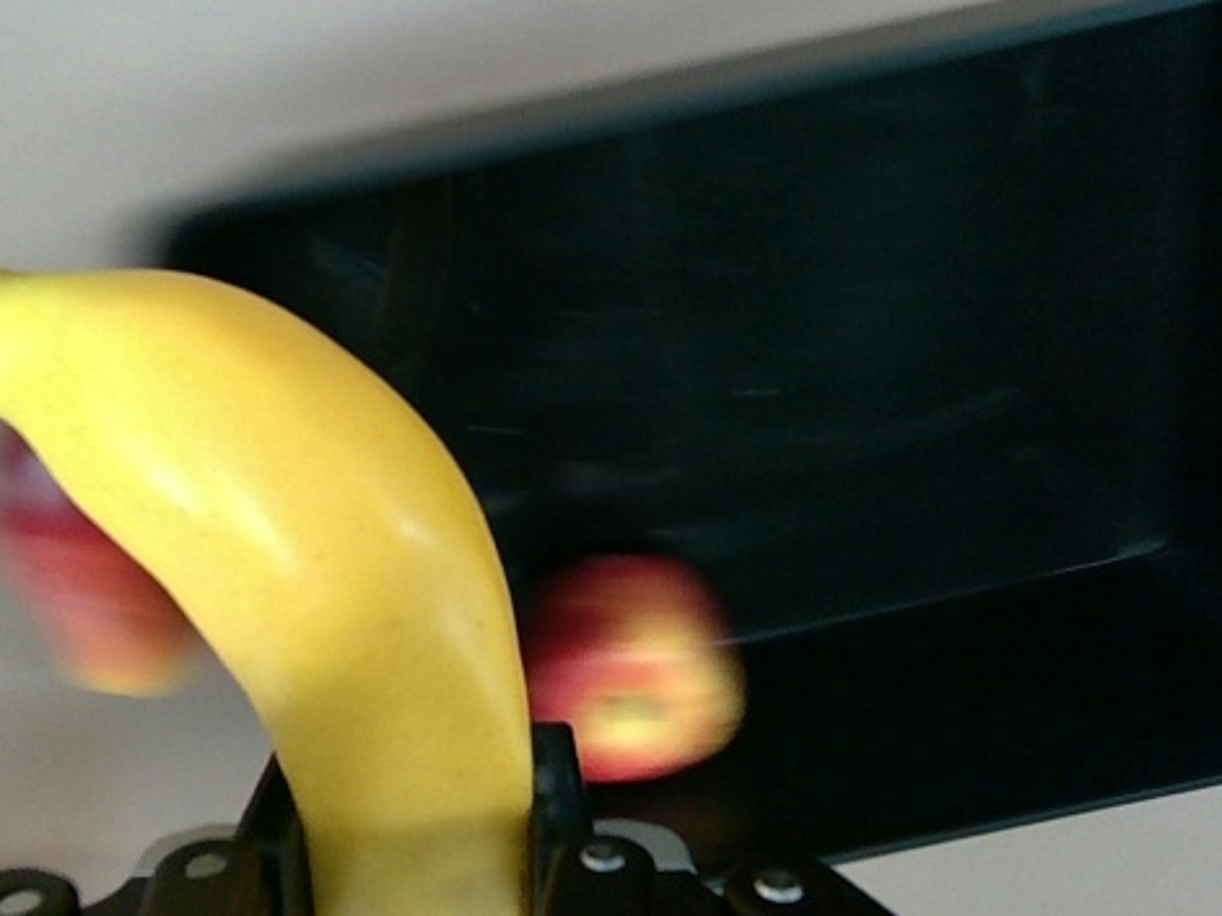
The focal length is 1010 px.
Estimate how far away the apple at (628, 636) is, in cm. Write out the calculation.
True size ≈ 7.8 cm
Edges: (617, 556), (649, 777)
Size in pixels = √((649 - 617)² + (777 - 556)²) = 223 px
Depth = focal length × true size / size in pixels = 1010 × 7.8 / 223 = 35.3 cm
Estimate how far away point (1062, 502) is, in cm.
38.0
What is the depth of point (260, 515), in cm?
11.5
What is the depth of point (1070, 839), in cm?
45.7
